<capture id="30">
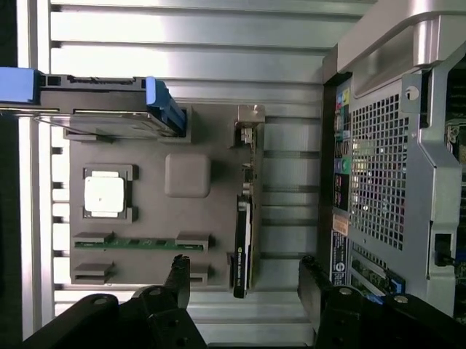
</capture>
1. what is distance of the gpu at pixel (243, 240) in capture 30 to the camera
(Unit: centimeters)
around 25.5 cm
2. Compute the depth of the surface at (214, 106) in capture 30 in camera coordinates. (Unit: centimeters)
around 32.2 cm
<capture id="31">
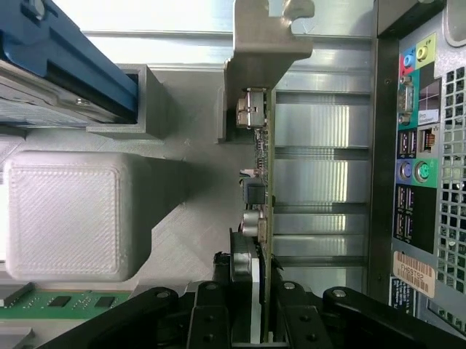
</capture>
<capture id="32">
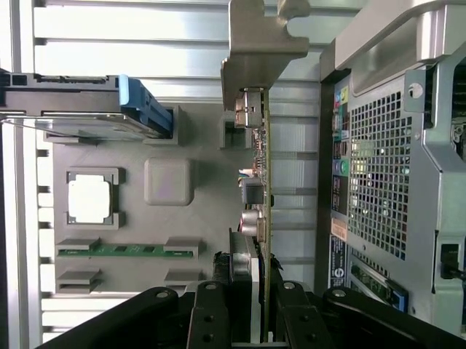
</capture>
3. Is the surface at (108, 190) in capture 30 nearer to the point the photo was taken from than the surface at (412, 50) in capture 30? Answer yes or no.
no
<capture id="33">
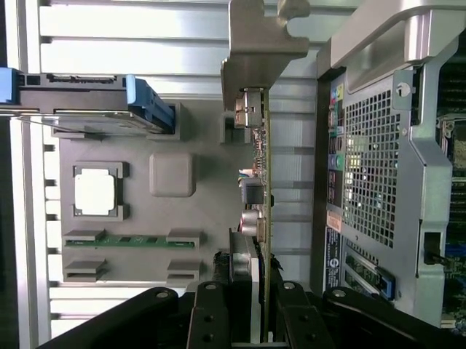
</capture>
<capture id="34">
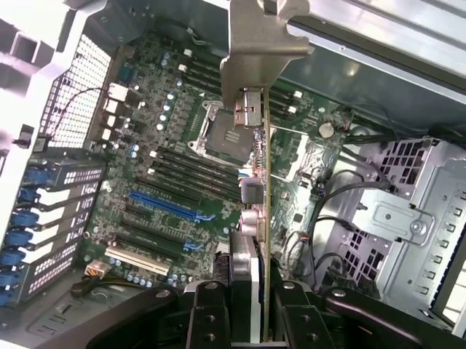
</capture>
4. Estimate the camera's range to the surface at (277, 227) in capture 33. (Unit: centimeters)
around 33.5 cm
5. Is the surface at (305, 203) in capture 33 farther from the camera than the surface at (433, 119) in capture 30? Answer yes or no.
yes
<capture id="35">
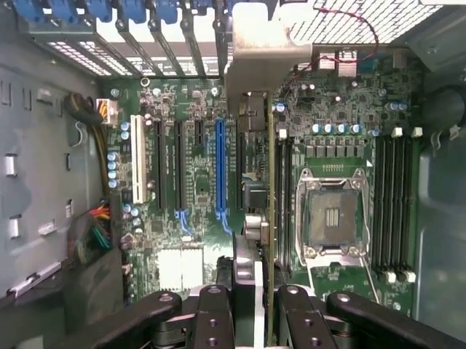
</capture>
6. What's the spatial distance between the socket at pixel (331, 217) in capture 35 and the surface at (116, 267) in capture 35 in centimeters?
around 21.8 cm
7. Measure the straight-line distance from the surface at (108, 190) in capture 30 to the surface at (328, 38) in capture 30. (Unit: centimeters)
around 30.0 cm
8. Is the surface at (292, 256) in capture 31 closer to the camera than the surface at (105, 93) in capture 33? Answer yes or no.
no
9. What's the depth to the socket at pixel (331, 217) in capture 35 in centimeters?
around 29.8 cm
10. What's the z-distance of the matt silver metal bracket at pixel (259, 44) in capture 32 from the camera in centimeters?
around 9.3 cm
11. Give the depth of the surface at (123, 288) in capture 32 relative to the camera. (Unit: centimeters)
around 31.2 cm
